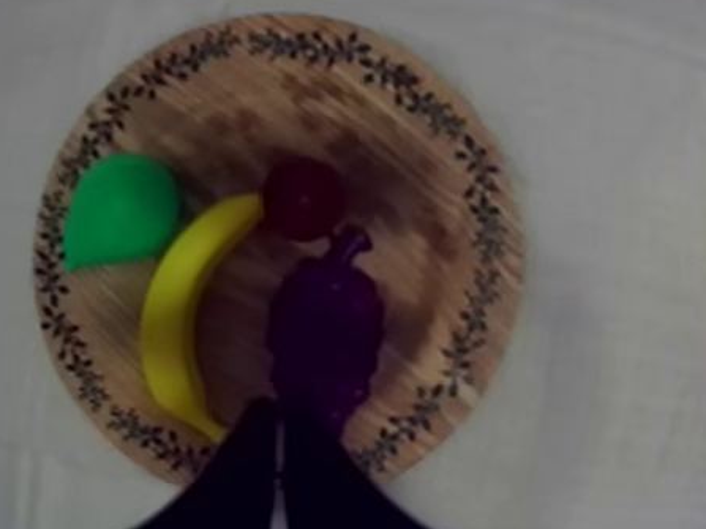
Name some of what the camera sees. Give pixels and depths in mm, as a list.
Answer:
- board (425, 169): 351 mm
- grapes (324, 332): 332 mm

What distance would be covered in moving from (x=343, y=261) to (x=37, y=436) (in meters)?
0.246

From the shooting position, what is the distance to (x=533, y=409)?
0.359 m

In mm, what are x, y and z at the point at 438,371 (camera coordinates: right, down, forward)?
(49, 61, 348)

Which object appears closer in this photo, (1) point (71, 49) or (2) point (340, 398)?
(2) point (340, 398)

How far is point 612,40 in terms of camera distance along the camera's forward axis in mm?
361

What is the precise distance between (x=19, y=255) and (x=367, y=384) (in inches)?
9.90

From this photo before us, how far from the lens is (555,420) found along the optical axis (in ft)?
1.176

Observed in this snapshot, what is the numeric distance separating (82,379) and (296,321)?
154 mm

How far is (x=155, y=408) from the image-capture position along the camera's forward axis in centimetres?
36.4

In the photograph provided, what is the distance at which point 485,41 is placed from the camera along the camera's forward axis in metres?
0.366

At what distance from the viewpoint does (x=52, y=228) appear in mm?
372

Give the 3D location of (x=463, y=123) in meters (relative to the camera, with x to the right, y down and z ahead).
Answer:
(0.065, -0.081, 0.347)

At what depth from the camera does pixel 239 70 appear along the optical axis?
0.359 meters

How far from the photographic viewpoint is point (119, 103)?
0.371 metres

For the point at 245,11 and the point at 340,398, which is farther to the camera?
the point at 245,11

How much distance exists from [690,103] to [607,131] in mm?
71
